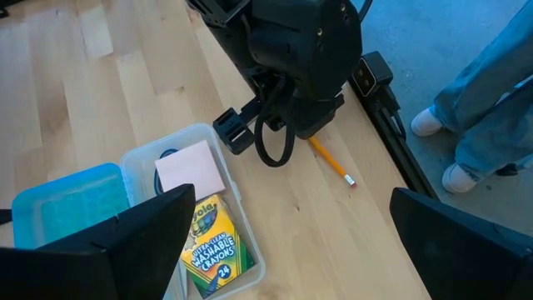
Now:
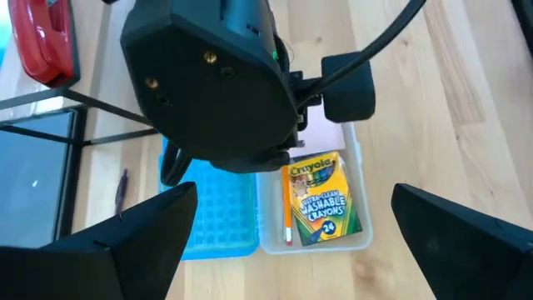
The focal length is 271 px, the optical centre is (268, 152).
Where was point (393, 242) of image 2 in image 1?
[286, 264]
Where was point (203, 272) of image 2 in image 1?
out of view
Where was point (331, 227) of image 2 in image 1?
[226, 270]
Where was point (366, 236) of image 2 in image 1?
[259, 268]
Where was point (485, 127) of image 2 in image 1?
[332, 143]
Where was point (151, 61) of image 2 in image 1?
moved
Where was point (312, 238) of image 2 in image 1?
[211, 288]
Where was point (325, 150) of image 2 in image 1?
[205, 195]
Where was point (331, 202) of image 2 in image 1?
[221, 246]
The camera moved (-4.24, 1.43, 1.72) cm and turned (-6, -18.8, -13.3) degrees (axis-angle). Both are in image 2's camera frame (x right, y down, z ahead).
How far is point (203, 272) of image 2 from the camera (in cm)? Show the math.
In image 1: out of view, so can't triangulate
Depth ≈ 37.8 cm
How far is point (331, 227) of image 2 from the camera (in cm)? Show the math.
In image 1: (226, 270)
Lens distortion: small
Without the rotation = (226, 270) rotated by (6, 18.8, 13.3) degrees = (293, 235)
Parallax in x = 293 - 331 = -38 px
Pixels from centre = 293 - 268 = 25 px
Depth = (focal length × move right - pixels from centre × move ahead) / parallax = (271 × (-4.24) - 25 × 1.72) / (-38) = (-1149.04 - 43) / (-38) = -1192.04 / (-38) = 31.4 cm
